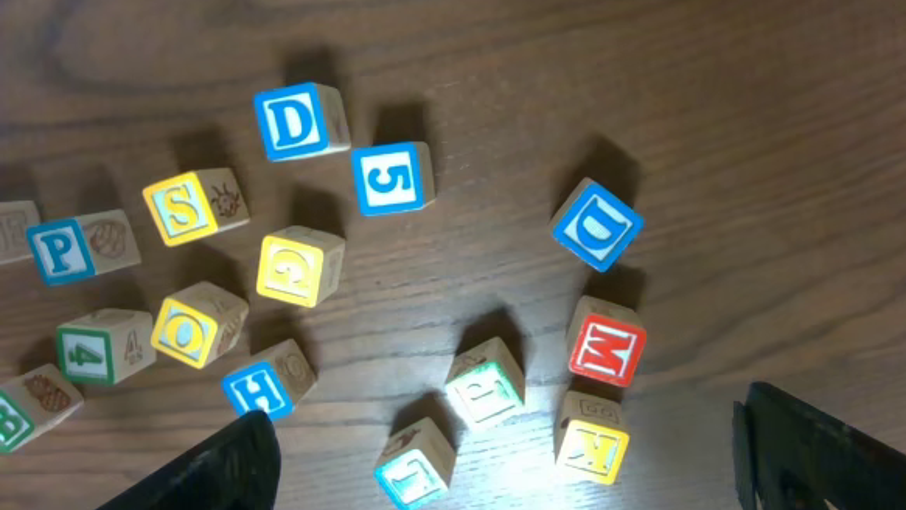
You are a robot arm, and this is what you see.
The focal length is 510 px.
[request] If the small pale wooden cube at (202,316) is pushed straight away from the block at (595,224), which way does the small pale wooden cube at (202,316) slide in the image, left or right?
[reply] left
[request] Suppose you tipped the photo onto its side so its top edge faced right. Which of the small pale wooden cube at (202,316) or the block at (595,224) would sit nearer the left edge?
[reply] the small pale wooden cube
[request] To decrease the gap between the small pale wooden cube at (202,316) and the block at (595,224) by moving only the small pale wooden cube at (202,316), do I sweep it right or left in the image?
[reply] right
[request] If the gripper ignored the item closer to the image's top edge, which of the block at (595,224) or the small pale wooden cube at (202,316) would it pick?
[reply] the small pale wooden cube
